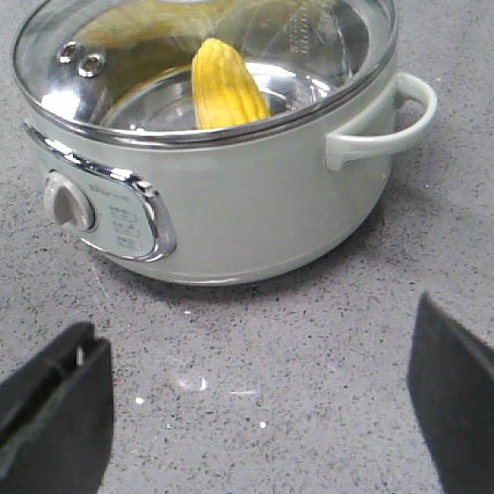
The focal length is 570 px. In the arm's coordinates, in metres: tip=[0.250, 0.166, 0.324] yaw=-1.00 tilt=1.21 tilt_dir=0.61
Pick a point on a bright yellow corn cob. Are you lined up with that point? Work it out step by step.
Bright yellow corn cob: pixel (225, 86)
Where the gripper would land if lowered vertically: below the picture
Error right in the picture ≈ -0.028 m
Error up in the picture ≈ 0.277 m
Picture right, in the arm's axes = (cos(yaw), sin(yaw)) = (cos(-1.00), sin(-1.00)) = (0.540, -0.841)
Picture up, in the arm's axes = (-sin(yaw), cos(yaw)) = (0.841, 0.540)
Move = error right · picture right + error up · picture up = -0.028 · (0.540, -0.841) + 0.277 · (0.841, 0.540) = (0.218, 0.173) m
Target = tip + move = (0.250, 0.166) + (0.218, 0.173) = (0.468, 0.339) m
Length of the move = √(0.218² + 0.173²) = 0.278 m
Lined up (within 0.02 m)? 0.278 ≥ 0.02, so no
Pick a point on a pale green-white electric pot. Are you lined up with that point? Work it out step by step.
Pale green-white electric pot: pixel (225, 197)
Where the gripper would land if lowered vertically: below the picture
Error right in the picture ≈ -0.025 m
Error up in the picture ≈ 0.165 m
Picture right, in the arm's axes = (cos(yaw), sin(yaw)) = (cos(-1.00), sin(-1.00)) = (0.540, -0.841)
Picture up, in the arm's axes = (-sin(yaw), cos(yaw)) = (0.841, 0.540)
Move = error right · picture right + error up · picture up = -0.025 · (0.540, -0.841) + 0.165 · (0.841, 0.540) = (0.125, 0.110) m
Target = tip + move = (0.250, 0.166) + (0.125, 0.110) = (0.375, 0.276) m
Length of the move = √(0.125² + 0.110²) = 0.167 m
Lined up (within 0.02 m)? 0.167 ≥ 0.02, so no
